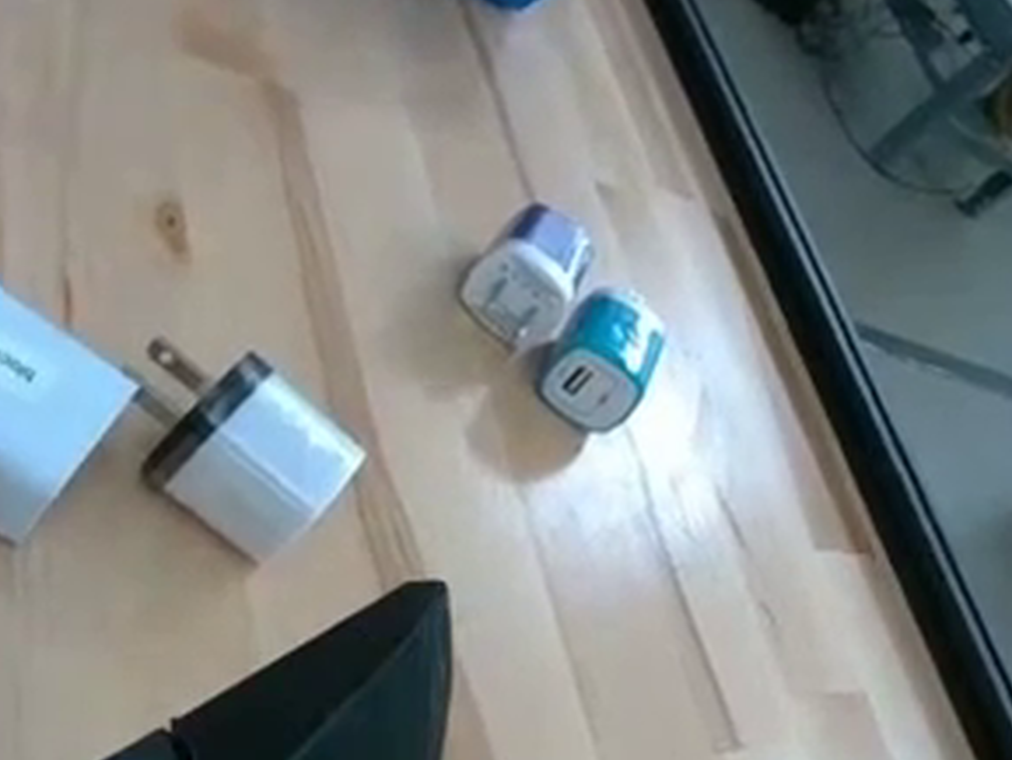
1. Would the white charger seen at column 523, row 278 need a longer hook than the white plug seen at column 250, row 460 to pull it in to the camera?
yes
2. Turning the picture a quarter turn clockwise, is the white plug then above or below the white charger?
above
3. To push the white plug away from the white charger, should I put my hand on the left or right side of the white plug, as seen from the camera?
right
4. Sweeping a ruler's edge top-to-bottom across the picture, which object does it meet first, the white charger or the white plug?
the white charger
